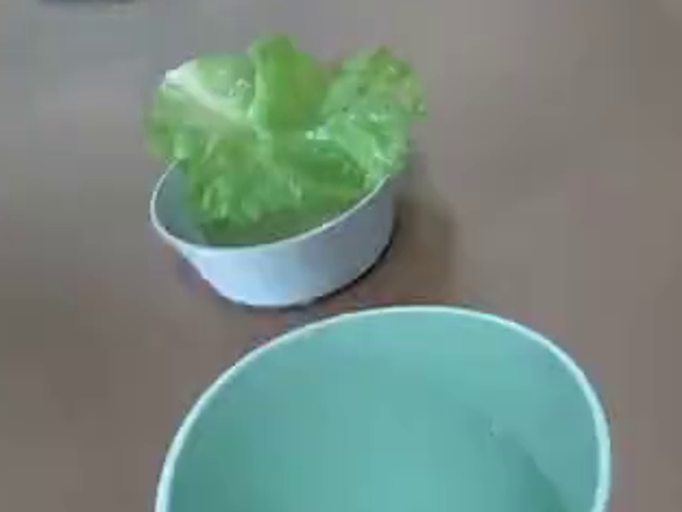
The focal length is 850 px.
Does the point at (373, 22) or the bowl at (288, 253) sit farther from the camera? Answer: The point at (373, 22) is further away.
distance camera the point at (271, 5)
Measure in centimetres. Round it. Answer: Somewhere near 69 centimeters.
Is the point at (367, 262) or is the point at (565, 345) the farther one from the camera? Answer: I think the point at (367, 262).
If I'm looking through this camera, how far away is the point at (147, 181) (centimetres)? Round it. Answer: Its depth is about 53 centimeters.
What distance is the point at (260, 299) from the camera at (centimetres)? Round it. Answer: About 40 centimeters from the camera.
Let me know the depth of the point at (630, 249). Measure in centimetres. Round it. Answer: It's 37 centimeters away.
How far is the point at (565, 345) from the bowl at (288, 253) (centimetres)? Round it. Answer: The distance is about 12 centimeters.
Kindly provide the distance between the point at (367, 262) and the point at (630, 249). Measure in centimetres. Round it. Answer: Roughly 12 centimeters.
